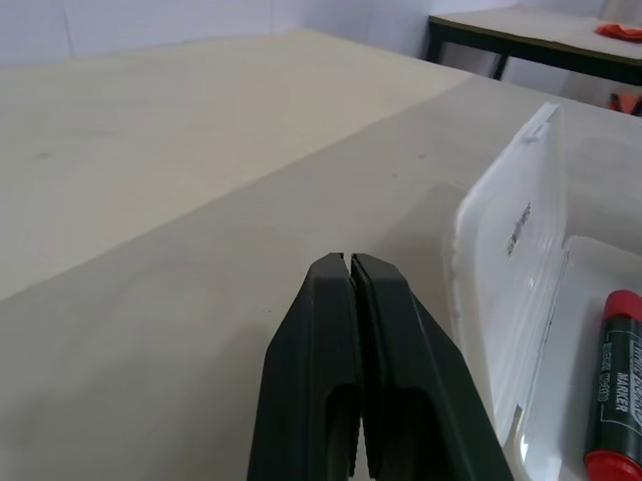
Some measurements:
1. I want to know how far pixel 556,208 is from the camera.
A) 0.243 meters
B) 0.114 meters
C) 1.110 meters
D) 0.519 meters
A
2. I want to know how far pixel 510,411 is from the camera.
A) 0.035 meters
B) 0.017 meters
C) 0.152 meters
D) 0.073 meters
C
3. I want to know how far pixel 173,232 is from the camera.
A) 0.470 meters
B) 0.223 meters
B
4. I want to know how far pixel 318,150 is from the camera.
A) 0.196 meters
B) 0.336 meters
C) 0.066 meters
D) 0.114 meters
B
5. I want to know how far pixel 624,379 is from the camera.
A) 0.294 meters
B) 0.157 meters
B
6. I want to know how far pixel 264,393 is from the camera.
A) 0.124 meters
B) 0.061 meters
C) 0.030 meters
B
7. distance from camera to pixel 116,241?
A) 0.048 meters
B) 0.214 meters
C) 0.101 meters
B
